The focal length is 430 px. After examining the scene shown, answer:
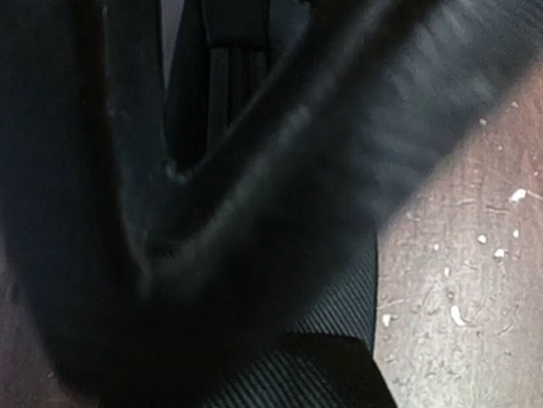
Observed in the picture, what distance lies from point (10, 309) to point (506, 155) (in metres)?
0.168

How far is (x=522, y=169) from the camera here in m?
0.130

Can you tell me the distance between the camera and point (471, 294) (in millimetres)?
113

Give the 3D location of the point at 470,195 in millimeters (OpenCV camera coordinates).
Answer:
(63, -2, 126)

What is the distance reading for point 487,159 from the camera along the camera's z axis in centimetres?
13.2

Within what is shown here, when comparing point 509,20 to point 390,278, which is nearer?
point 509,20

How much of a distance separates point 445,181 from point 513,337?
5.3cm

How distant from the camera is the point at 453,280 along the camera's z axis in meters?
0.115

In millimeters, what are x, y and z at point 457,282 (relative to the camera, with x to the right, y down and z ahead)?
(54, 23, 115)

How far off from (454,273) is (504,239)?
2.2 cm

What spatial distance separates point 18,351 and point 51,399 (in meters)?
0.018

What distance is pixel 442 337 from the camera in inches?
4.27

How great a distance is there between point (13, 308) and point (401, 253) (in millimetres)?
115

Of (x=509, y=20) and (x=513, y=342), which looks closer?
(x=509, y=20)

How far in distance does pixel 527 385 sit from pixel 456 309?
0.108 ft

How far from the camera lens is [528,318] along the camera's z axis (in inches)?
4.32

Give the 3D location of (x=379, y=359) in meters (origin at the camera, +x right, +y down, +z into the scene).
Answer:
(0.029, 0.041, 0.106)

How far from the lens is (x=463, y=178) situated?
0.129m

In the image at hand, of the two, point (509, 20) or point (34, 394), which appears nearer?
point (509, 20)

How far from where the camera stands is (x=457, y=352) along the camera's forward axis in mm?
107

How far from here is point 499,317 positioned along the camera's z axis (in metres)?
0.110
